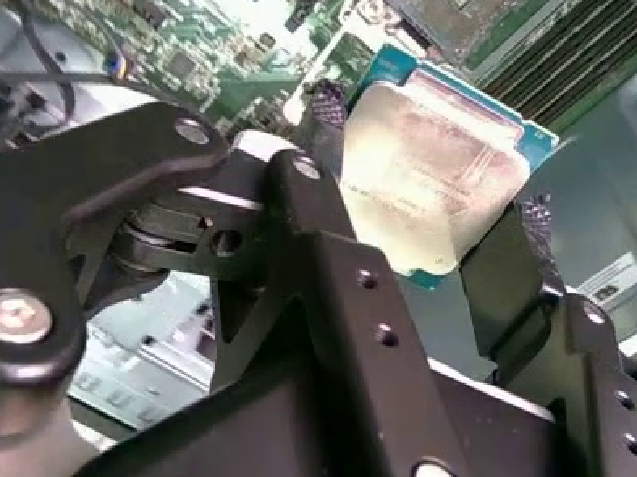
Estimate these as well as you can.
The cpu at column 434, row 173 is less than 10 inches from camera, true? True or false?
true
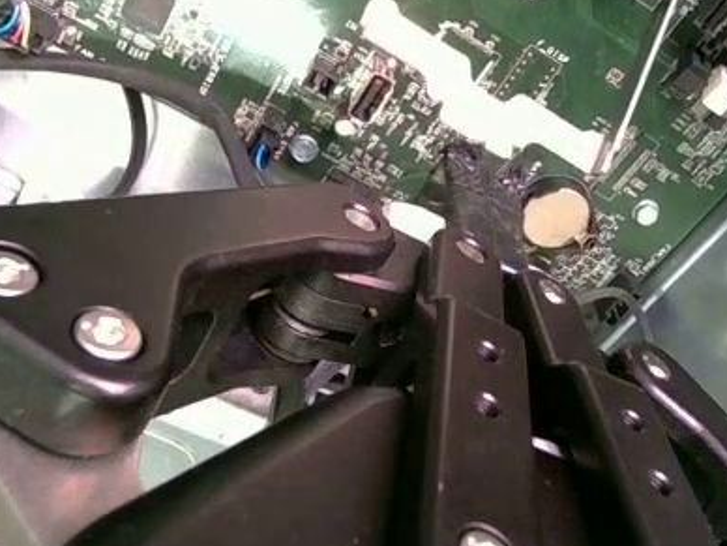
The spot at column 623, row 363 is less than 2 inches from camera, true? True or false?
false
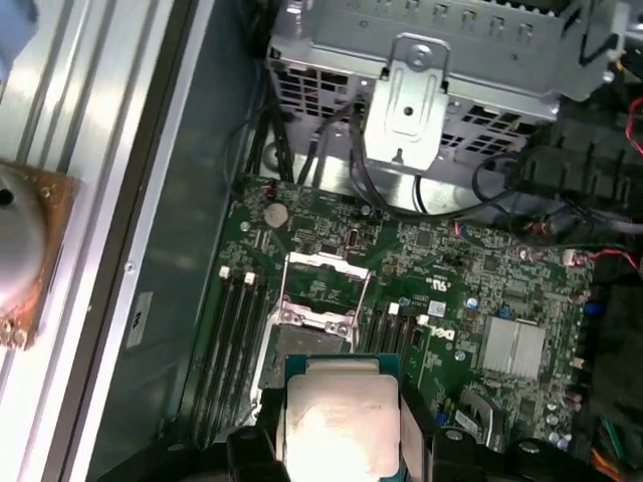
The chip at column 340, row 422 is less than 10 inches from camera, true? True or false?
true
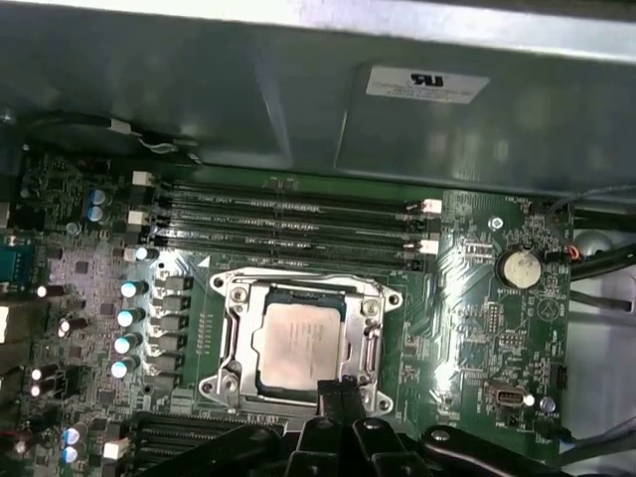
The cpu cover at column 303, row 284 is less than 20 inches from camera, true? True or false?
true
